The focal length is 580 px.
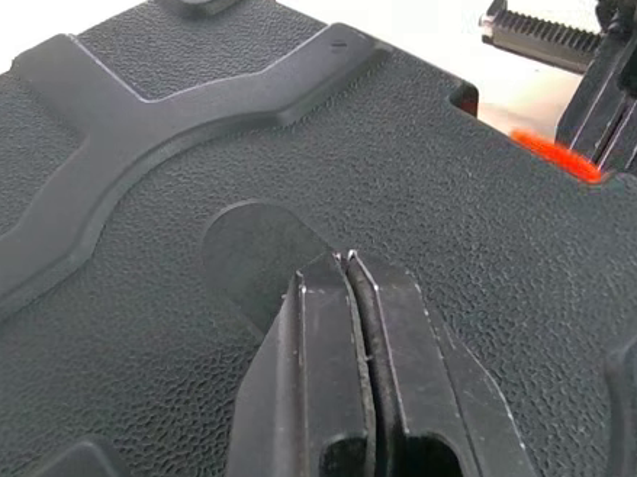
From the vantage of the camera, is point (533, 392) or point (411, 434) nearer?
point (411, 434)

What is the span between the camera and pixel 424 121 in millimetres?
145

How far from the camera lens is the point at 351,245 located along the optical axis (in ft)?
0.400

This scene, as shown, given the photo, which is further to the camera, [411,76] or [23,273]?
[411,76]

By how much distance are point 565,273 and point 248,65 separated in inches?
4.00

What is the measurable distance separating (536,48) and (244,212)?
114 millimetres

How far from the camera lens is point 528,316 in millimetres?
108

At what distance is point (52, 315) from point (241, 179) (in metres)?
0.052

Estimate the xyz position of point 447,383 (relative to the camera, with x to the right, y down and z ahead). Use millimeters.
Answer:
(14, 16, 64)

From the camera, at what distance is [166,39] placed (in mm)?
175

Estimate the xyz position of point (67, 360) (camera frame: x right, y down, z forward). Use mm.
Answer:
(-51, 25, 113)

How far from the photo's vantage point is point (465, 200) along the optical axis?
12.7cm

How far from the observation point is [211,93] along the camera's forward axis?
153 millimetres

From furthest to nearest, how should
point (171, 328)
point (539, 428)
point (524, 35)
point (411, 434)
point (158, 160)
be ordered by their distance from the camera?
point (524, 35) → point (158, 160) → point (171, 328) → point (539, 428) → point (411, 434)

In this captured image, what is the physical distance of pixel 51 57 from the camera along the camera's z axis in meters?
0.176

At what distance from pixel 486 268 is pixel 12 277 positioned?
0.101 metres

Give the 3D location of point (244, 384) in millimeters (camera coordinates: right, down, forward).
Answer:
(-9, 17, 67)

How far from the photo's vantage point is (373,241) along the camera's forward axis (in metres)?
0.123

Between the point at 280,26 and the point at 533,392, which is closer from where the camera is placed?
the point at 533,392

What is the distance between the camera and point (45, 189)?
139mm

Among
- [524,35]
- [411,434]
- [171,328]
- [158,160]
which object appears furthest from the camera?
[524,35]

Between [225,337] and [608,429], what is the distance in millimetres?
71

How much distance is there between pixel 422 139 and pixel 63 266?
0.089 m
